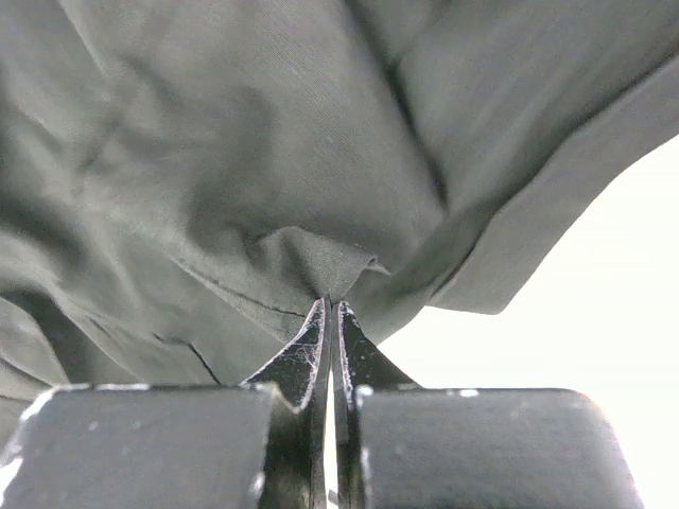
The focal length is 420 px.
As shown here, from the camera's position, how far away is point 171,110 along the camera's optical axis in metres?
0.187

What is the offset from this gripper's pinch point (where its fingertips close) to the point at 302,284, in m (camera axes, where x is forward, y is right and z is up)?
(0.040, -0.014, 0.007)

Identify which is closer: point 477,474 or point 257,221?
point 477,474

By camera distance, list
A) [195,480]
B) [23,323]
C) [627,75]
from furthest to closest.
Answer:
1. [23,323]
2. [627,75]
3. [195,480]

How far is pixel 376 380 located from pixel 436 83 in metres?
0.133

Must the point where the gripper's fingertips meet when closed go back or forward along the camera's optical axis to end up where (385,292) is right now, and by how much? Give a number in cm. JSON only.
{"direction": "forward", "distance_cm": 5.6}

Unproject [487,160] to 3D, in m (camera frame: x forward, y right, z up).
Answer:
(0.175, 0.063, 0.040)

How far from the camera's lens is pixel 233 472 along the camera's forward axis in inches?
1.19

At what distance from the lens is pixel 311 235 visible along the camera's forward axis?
192 millimetres

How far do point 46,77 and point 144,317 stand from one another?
0.130 meters

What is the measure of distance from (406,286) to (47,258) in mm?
194

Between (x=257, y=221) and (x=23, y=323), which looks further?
(x=23, y=323)

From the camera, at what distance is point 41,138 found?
0.202 meters

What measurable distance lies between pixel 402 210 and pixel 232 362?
0.143 m

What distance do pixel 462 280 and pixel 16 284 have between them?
247mm

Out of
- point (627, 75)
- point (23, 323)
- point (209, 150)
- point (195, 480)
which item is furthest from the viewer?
point (23, 323)

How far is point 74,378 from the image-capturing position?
10.23 inches

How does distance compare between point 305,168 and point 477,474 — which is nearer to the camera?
point 477,474

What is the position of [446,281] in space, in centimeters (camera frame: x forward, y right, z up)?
(20.5, 5.4, -1.3)

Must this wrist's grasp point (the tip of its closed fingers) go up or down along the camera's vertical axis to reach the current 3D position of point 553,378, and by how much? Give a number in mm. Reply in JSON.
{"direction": "down", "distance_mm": 51}

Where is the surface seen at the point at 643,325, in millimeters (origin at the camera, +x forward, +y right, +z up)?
(216, 161, -37)

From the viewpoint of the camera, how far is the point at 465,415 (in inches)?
1.29

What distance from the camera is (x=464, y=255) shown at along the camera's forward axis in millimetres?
199

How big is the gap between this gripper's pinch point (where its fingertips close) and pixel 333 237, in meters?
0.054

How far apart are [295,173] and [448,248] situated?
8.0 cm

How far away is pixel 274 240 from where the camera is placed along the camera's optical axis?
19.5 cm

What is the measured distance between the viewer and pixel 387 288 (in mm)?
205
